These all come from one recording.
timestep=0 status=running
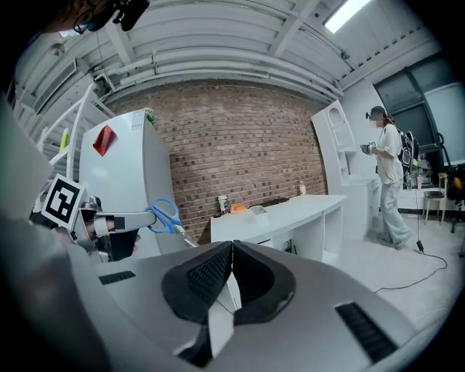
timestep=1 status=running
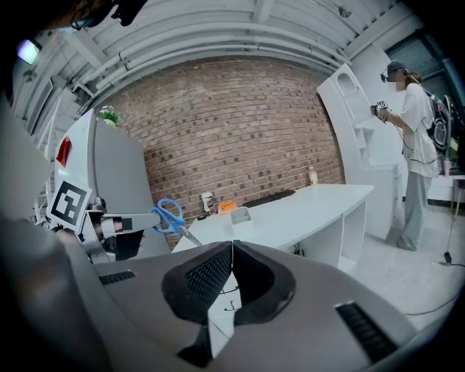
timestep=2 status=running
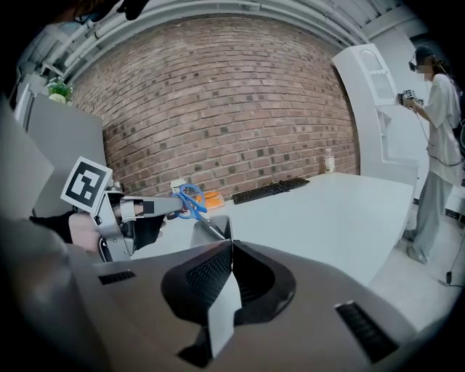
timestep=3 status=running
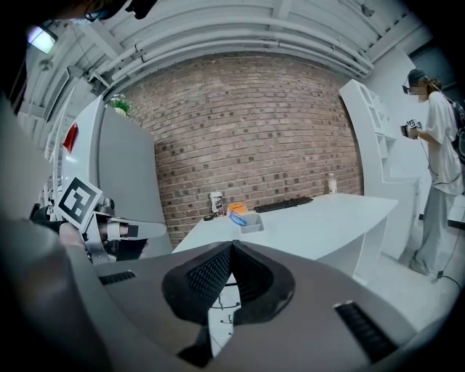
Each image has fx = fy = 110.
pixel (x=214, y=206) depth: 30 inches
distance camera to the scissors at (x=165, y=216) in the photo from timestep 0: 8 inches
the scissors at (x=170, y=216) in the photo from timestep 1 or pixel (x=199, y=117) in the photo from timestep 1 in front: The scissors at (x=170, y=216) in the photo from timestep 1
